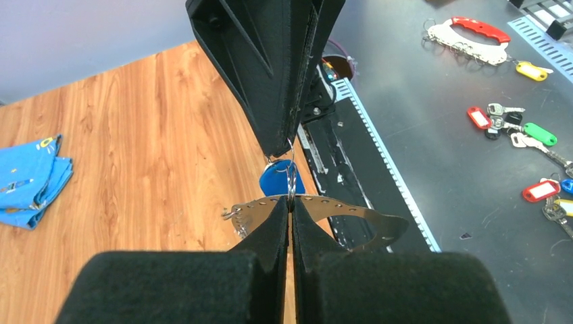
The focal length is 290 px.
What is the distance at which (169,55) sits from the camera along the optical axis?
2.304 ft

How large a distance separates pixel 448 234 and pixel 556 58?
0.397 metres

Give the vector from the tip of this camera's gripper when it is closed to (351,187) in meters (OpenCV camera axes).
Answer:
(0.097, 0.018, 0.320)

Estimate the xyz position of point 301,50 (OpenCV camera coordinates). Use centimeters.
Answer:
(0.4, -4.8, 12.2)

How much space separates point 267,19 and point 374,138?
0.411 m

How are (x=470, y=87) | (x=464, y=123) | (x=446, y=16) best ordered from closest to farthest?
1. (x=464, y=123)
2. (x=470, y=87)
3. (x=446, y=16)

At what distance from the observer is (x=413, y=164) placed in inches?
18.47

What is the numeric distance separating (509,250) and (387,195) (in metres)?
0.173

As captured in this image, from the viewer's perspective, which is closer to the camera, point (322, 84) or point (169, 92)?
point (322, 84)

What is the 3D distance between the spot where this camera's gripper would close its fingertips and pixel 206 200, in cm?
38.4

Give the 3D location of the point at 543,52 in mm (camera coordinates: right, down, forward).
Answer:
(459, -204, 526)

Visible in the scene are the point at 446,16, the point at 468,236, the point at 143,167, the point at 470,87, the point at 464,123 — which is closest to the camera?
the point at 468,236

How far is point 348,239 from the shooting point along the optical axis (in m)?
0.434

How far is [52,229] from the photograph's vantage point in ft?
1.729

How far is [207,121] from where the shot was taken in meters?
0.585

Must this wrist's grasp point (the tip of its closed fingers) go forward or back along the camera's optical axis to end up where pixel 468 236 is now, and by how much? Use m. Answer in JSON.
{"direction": "forward", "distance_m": 0.256}

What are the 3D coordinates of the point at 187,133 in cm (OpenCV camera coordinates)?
(-20.7, -6.2, 57.9)

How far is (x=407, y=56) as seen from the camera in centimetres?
57.6

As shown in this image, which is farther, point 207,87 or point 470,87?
point 207,87

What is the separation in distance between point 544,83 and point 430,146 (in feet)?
0.770

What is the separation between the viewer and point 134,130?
60.6 centimetres

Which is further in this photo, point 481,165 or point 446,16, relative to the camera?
point 446,16

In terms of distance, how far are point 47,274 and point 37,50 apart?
1.746 ft

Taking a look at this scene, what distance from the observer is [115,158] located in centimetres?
58.0

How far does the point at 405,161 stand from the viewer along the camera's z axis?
1.555 feet

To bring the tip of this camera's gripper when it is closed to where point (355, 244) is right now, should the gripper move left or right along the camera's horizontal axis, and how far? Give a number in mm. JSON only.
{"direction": "right", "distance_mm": 94}

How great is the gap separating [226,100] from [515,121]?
0.521 meters
